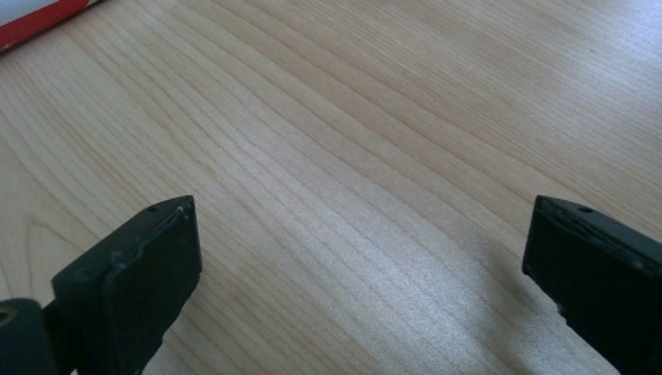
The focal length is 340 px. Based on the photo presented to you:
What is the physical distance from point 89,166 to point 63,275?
0.10 meters

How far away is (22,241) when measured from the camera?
11.8 centimetres

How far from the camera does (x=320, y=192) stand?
0.12m

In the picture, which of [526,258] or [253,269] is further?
[253,269]

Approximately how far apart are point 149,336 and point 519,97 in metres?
0.15

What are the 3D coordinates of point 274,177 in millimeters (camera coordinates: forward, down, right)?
(124, -4, -21)

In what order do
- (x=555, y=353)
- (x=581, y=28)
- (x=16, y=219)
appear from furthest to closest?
1. (x=581, y=28)
2. (x=16, y=219)
3. (x=555, y=353)

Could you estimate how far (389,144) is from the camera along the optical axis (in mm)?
128

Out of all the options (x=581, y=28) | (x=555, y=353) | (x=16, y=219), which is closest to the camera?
(x=555, y=353)

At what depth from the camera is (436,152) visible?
12.5 centimetres

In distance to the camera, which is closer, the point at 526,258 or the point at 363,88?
the point at 526,258

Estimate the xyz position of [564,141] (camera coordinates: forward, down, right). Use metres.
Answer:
(0.124, -0.017, 0.086)

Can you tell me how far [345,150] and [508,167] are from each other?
5.9 centimetres

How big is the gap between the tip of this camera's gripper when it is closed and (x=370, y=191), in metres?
0.01

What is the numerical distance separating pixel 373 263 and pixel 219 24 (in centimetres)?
13.8

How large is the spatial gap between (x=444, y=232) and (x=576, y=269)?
0.04 m

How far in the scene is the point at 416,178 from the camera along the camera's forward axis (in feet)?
0.40

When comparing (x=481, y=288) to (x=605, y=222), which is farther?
(x=481, y=288)

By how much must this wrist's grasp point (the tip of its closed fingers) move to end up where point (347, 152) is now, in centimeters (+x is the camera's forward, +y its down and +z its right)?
(1.5, -2.0, -0.2)

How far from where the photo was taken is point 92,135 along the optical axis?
5.46 inches

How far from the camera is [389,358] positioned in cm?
9.5

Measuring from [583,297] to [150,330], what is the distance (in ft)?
0.28

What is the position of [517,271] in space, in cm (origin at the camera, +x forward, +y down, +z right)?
(10.4, 2.6, 5.8)

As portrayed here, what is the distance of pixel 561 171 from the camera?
11.9cm

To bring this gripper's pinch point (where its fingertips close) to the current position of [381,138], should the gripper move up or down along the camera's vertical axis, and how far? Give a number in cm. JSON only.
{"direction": "up", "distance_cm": 2.5}

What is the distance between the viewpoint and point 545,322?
0.10 meters

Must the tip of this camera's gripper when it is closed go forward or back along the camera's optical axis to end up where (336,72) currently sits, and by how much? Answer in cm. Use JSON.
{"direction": "forward", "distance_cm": 3.5}
